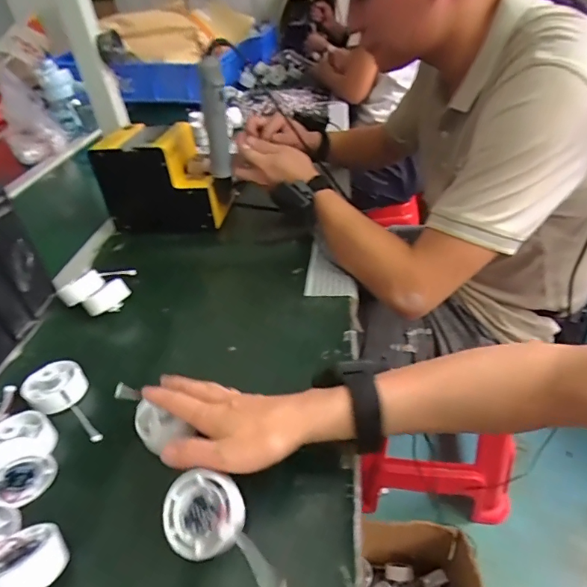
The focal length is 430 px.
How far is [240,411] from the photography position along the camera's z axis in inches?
13.64

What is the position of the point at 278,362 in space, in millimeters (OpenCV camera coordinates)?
(-16, 76, 475)

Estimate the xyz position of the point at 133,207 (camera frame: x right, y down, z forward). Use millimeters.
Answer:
(-263, -141, 710)

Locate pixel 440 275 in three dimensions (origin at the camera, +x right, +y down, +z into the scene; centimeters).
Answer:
(17.0, -2.1, 50.2)

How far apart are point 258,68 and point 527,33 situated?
52.26 inches

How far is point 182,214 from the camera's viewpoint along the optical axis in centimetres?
70.3

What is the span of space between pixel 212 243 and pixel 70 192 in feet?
2.264

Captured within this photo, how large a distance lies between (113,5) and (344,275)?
2.159 metres

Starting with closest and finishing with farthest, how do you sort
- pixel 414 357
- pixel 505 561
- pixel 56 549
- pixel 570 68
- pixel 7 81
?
pixel 56 549 < pixel 570 68 < pixel 414 357 < pixel 505 561 < pixel 7 81

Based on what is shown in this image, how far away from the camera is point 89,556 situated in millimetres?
337

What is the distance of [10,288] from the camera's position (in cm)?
52.9

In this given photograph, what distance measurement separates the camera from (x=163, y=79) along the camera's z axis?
1328 mm

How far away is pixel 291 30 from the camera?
6.753 ft

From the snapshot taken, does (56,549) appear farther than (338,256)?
No

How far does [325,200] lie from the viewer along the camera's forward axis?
593 mm

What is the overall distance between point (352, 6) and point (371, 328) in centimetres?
47.4

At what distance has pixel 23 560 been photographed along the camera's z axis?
305mm

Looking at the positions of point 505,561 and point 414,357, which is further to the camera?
point 505,561

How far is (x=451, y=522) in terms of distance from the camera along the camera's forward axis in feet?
3.363

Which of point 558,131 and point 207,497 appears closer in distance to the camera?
point 207,497

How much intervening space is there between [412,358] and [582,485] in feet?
1.992

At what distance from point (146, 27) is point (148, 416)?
4.677 feet

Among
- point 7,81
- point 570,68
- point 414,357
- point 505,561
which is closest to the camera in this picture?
point 570,68
